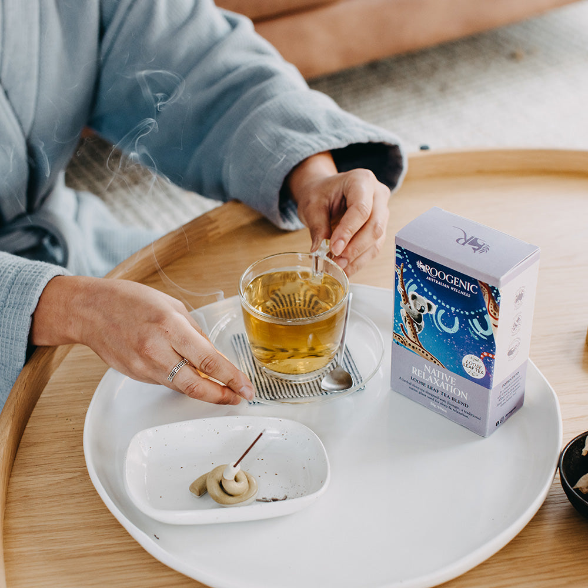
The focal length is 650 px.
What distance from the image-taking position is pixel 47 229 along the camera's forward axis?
3.34ft

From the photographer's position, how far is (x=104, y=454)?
630 mm

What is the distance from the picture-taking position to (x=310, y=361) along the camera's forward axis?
28.1 inches

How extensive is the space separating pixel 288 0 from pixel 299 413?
186 cm

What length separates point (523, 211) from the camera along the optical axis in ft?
3.17

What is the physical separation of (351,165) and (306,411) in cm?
47

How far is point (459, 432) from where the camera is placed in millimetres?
630

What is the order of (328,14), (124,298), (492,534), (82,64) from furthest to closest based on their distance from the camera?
(328,14), (82,64), (124,298), (492,534)

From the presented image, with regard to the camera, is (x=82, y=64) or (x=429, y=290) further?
(x=82, y=64)

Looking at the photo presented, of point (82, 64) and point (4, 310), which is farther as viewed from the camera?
point (82, 64)

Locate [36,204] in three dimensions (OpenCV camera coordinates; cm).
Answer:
(-41, -14, 105)

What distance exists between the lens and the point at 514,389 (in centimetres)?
62

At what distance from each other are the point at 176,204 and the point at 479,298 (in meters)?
1.66

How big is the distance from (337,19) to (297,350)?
6.24 ft

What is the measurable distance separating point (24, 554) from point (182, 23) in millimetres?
785

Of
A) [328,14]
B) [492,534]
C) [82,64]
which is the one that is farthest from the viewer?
[328,14]

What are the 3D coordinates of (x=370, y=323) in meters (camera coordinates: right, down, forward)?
(0.09, 0.04, 0.77)

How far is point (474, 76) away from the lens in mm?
2688

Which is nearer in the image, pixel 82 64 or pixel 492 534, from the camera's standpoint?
pixel 492 534

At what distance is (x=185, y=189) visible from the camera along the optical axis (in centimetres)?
108

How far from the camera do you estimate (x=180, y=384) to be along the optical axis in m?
0.65

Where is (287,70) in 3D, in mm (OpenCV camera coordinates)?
(-10, -351, 1023)

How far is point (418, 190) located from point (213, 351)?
51cm
